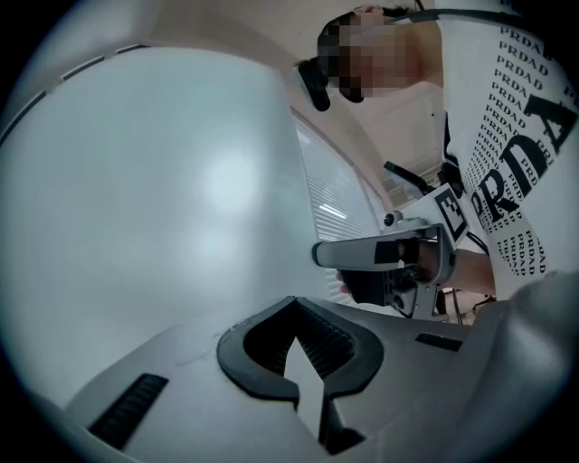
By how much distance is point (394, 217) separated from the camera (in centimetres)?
15.5

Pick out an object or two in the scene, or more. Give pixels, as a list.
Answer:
- glass door (162, 199)
